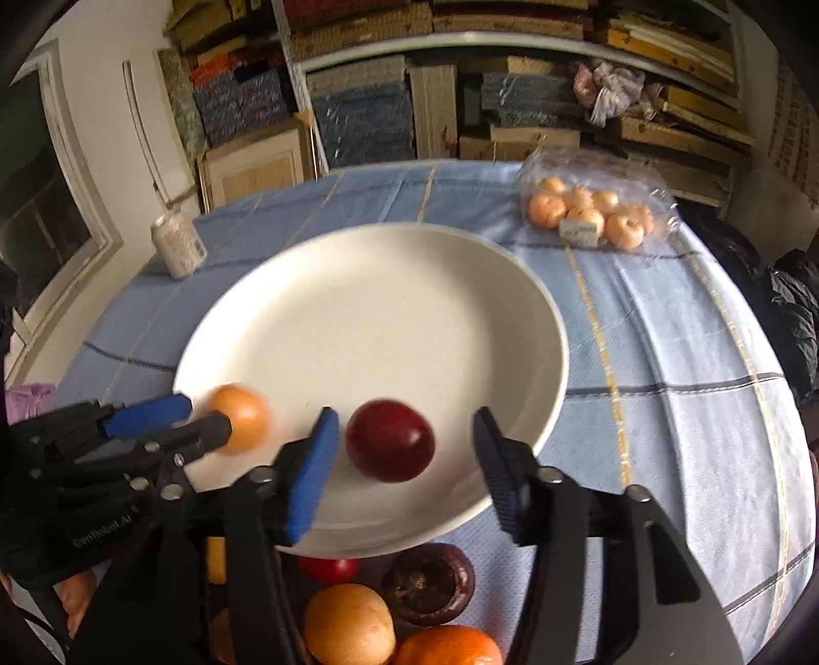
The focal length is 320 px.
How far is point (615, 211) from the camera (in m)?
0.259
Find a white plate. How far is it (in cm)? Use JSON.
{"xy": [460, 286], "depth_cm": 23.6}
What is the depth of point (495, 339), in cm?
19.9
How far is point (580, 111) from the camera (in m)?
0.788
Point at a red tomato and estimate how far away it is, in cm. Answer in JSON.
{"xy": [327, 568], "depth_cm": 11.0}
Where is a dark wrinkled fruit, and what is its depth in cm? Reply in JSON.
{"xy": [431, 582], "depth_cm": 10.2}
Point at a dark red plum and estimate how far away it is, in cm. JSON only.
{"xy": [390, 440], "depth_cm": 12.6}
